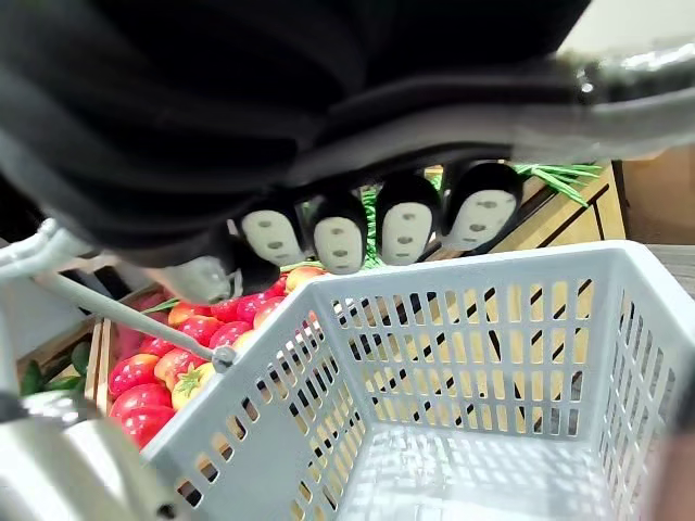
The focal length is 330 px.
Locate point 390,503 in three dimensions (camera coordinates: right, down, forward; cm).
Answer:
(4.7, 20.9, 29.8)

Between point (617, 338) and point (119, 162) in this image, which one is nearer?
point (119, 162)

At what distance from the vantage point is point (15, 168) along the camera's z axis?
0.056m

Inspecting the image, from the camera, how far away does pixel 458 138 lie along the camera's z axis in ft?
0.203

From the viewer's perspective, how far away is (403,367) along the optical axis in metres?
0.323

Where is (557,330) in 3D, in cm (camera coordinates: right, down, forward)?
(17.7, 4.6, 26.5)

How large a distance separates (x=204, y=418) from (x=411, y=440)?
22.6 cm

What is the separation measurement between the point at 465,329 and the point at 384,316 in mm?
230

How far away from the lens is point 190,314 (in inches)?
23.86

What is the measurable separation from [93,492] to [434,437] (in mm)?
306

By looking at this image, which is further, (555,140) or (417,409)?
(417,409)

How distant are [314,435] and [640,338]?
9.58 inches

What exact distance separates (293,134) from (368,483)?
13.57 inches

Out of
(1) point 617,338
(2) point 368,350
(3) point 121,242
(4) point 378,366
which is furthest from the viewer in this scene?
(2) point 368,350

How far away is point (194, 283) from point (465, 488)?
314 millimetres

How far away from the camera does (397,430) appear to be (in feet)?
1.160

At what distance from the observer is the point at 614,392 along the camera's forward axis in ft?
0.748

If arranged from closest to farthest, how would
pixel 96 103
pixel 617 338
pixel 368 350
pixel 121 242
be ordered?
pixel 96 103 < pixel 121 242 < pixel 617 338 < pixel 368 350

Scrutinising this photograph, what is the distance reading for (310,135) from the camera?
0.061m

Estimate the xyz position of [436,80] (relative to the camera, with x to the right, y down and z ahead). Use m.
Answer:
(0.016, -0.032, 0.055)

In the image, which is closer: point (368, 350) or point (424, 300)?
point (424, 300)

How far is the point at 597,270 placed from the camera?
220mm

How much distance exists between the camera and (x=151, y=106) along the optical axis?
0.158ft
